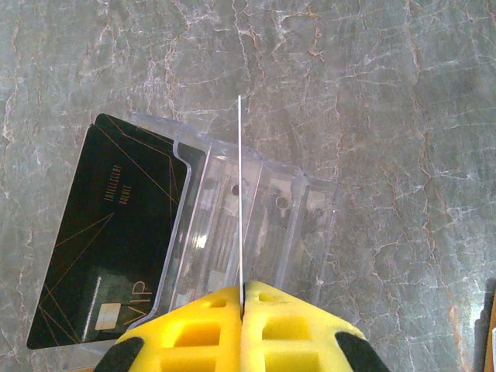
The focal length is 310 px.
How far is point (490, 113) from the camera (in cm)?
19.8
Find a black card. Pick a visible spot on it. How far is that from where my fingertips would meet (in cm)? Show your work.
Where the fingertips would meet: at (248, 299), depth ≈ 9.4 cm
Black card: at (105, 266), depth ≈ 12.4 cm
Forward = object depth - fingertip depth = 12.4 - 9.4 = 3.0 cm
Right of the fingertips ≈ -5.8 cm
Down from the fingertips ≈ -0.2 cm
Distance = sqrt(forward^2 + right^2 + down^2) = sqrt(3.0^2 + (-5.8)^2 + (-0.2)^2) = 6.5 cm
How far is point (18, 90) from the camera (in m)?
0.26
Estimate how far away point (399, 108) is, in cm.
20.8
